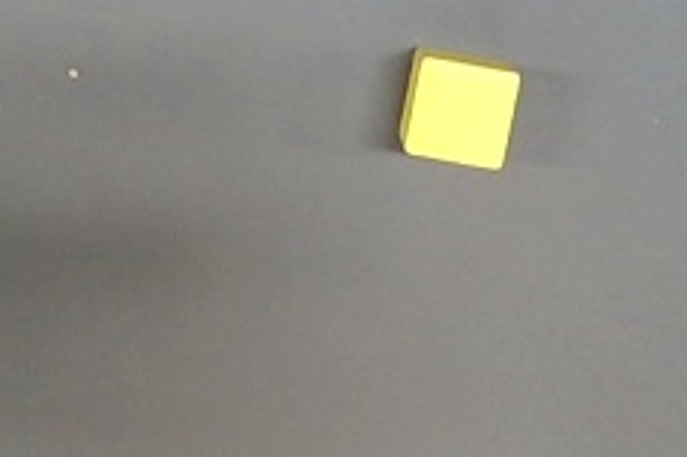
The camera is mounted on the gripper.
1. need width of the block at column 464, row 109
57 mm.
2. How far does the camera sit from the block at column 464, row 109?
573 mm.
